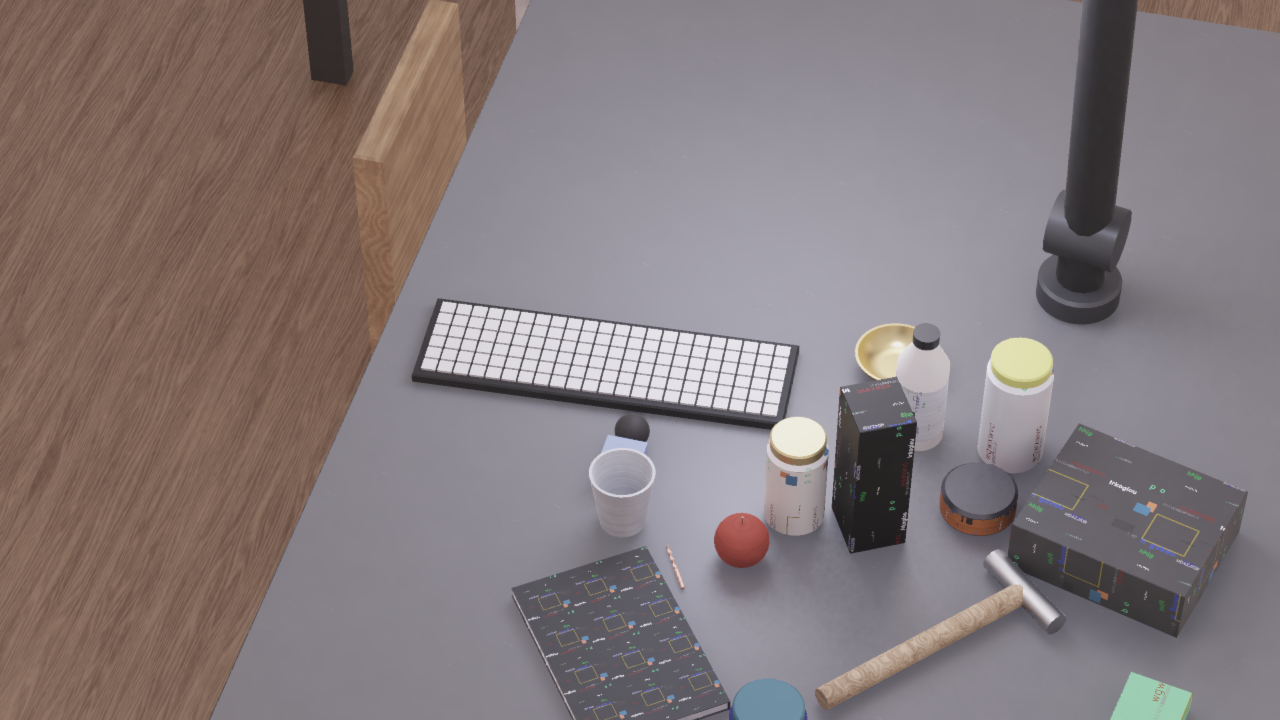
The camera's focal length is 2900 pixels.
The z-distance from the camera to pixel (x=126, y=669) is 4.1 m.
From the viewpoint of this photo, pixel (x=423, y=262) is 3.5 m away.
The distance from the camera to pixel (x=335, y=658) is 3.1 m.
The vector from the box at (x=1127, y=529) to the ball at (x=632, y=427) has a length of 0.6 m.
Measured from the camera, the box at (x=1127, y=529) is 3.1 m away.
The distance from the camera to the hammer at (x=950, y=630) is 3.1 m.
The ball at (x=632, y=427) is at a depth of 3.3 m.
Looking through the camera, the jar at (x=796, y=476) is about 3.1 m away.
